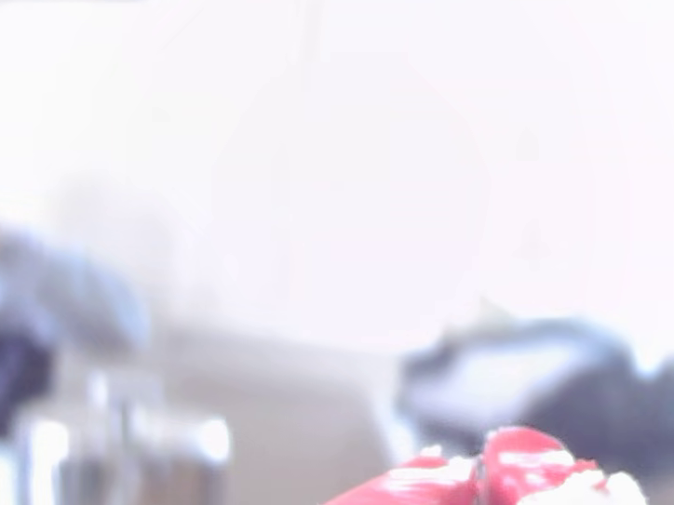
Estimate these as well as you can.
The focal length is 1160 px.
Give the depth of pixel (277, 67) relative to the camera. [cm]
The depth is 179.3 centimetres.
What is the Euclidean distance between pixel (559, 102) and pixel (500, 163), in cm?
It comes to 13.7 centimetres.
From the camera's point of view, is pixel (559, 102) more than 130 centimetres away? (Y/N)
Y
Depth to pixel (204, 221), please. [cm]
180.2 centimetres from the camera.
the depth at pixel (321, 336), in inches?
Looks like 71.2 inches.
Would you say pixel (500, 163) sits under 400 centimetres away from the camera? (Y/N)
Y
